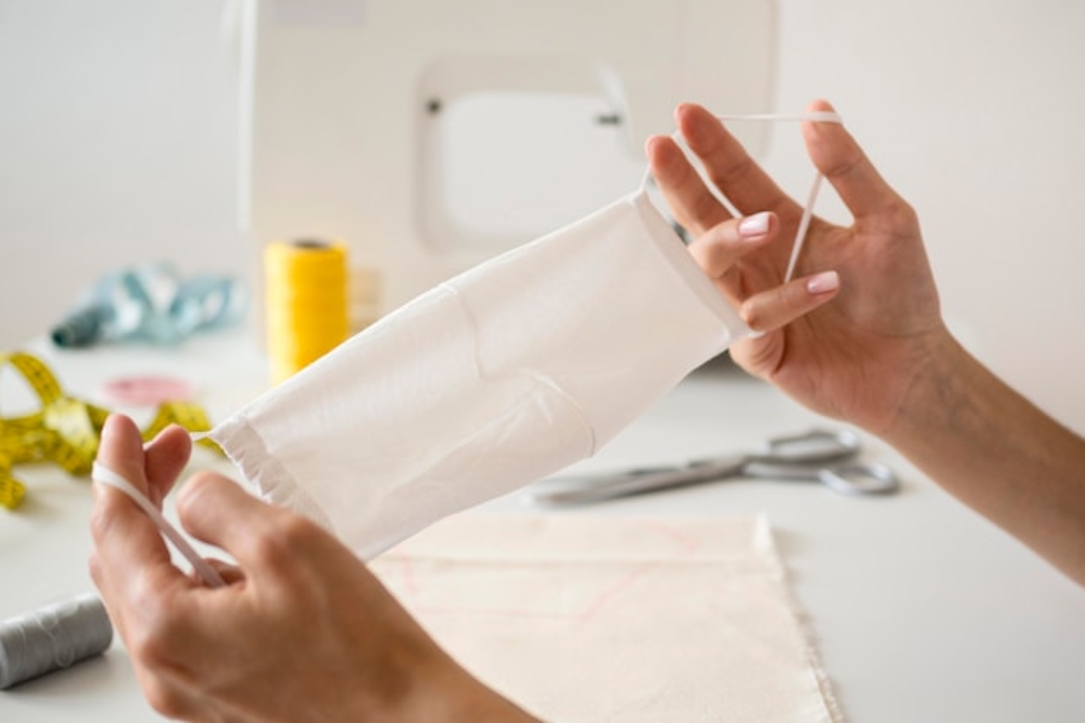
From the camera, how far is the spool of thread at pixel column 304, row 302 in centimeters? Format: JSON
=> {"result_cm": 110.6}
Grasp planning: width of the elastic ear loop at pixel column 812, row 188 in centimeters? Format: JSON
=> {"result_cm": 7.1}
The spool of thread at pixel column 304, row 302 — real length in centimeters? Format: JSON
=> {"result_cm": 8.0}
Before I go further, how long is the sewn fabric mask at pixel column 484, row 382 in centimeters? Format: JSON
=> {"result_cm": 20.1}
